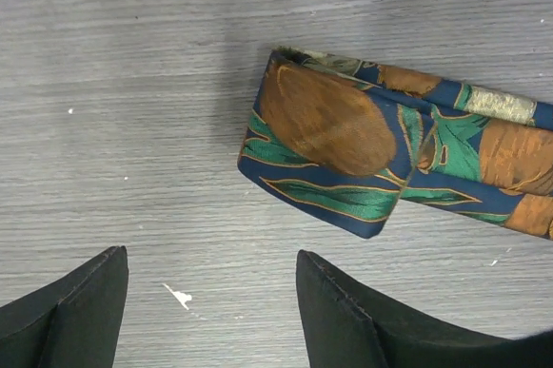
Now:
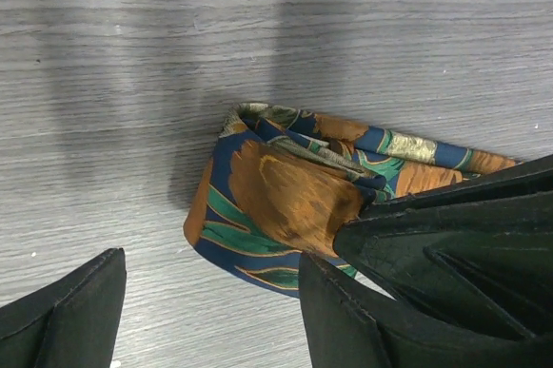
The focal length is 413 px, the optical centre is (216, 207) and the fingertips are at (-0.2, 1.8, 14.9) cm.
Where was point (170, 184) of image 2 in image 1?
[237, 127]
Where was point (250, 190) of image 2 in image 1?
[271, 103]
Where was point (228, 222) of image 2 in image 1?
[257, 135]
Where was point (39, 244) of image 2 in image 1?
[130, 170]
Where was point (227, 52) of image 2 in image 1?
[287, 7]
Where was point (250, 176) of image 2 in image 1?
[272, 90]
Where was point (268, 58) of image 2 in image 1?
[328, 12]
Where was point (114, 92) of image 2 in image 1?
[192, 43]
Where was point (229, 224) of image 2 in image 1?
[257, 137]
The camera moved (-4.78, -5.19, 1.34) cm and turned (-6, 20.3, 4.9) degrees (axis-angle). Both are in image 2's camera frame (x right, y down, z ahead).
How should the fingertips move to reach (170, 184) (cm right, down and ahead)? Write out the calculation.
Match in image 1: (237, 127)
Lens distortion: small
With the camera's turn undone = (237, 127) rotated by (6, -20.3, -4.9) degrees = (76, 80)
Parallax in y = 80 - 184 = -104 px
Pixels from centre = 80 - 207 = -127 px
Depth = (focal length * move down - pixels from centre * move ahead) / parallax = (413 * (-5.19) - (-127) * 1.34) / (-104) = (-2143.47 - (-170.18)) / (-104) = -1973.29 / (-104) = 19.0 cm
Right of the camera = (x - centre x) * depth / focal length = (170 - 216) * 19.0 / 413 = -2.1 cm
Down from the camera = (y - centre y) * depth / focal length = (184 - 207) * 19.0 / 413 = -1.1 cm
From the fingertips = (right, down, depth) - fingertips = (-2.1, -1.1, 19.0) - (-0.2, 1.8, 14.9) = (-1.9, -2.9, 4.1) cm
If I closed now, would that point be between the fingertips? no
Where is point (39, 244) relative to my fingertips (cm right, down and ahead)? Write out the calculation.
Match in image 1: (130, 170)
Lens distortion: small
With the camera's turn undone = (130, 170) rotated by (6, -20.3, -4.9) degrees = (-51, 132)
Parallax in y = 132 - 244 = -112 px
Pixels from centre = 132 - 207 = -75 px
Depth = (focal length * move down - pixels from centre * move ahead) / parallax = (413 * (-5.19) - (-75) * 1.34) / (-112) = (-2143.47 - (-100.5)) / (-112) = -2042.97 / (-112) = 18.2 cm
Right of the camera = (x - centre x) * depth / focal length = (39 - 216) * 18.2 / 413 = -7.8 cm
Down from the camera = (y - centre y) * depth / focal length = (244 - 207) * 18.2 / 413 = 1.6 cm
From the fingertips = (right, down, depth) - fingertips = (-7.8, 1.6, 18.2) - (-0.2, 1.8, 14.9) = (-7.6, -0.2, 3.3) cm
If I closed now, would that point be between the fingertips? no
